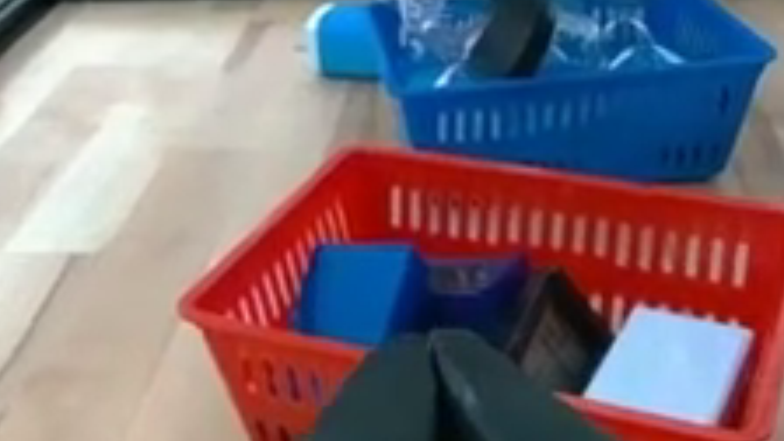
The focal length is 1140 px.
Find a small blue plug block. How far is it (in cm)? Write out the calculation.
Location: (365, 292)
Edge pixels: (302, 295), (428, 295)
Size in pixels = 428 - 302 = 126 px
True size ≈ 3.8 cm
Depth = focal length * true size / size in pixels = 1140 * 3.8 / 126 = 34.4 cm
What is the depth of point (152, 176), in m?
0.511
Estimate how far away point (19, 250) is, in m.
0.460
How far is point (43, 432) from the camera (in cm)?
35.5
